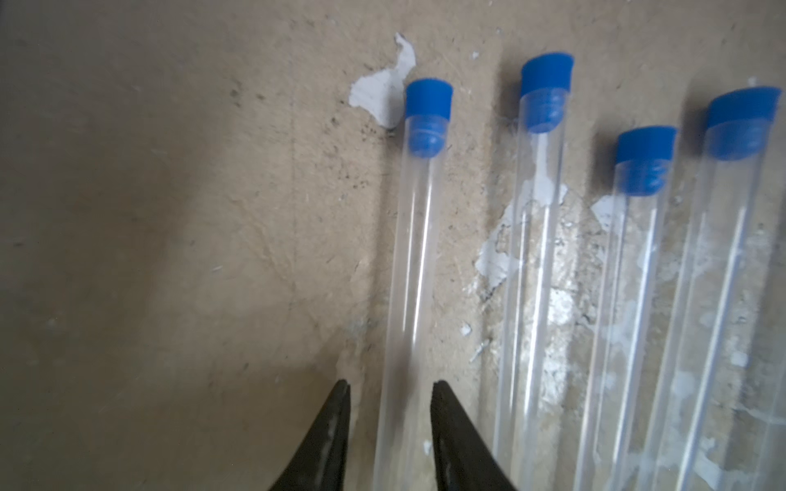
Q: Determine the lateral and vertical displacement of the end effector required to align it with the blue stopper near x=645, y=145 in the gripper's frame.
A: Right: 8.7 centimetres, up: 7.3 centimetres.
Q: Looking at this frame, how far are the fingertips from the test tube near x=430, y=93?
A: Roughly 9.7 centimetres.
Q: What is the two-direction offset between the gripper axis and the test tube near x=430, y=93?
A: Right: 1.2 centimetres, up: 8.8 centimetres.
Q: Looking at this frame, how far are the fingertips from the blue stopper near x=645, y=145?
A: Roughly 12.0 centimetres.
